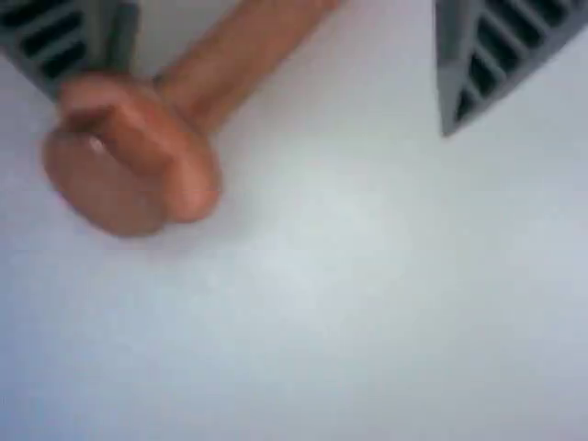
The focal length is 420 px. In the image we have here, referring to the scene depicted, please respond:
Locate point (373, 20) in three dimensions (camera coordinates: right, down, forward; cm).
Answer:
(1.9, -4.1, 8.8)

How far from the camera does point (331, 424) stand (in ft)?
0.40

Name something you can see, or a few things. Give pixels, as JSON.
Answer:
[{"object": "copper bolt", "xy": [137, 165]}]

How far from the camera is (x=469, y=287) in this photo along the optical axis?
99 mm

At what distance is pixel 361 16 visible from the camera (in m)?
0.09

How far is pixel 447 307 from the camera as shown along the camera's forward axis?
102mm

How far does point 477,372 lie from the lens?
0.10 metres

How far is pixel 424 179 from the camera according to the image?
3.71 inches

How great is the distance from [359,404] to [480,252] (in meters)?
0.06

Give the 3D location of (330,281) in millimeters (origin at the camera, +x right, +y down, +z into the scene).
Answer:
(12, 17, 109)

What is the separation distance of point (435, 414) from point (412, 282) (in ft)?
0.13

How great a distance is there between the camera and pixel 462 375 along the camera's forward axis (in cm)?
10.6

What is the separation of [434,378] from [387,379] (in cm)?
1.2

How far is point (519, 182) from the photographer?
0.291 feet

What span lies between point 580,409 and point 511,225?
0.05 meters
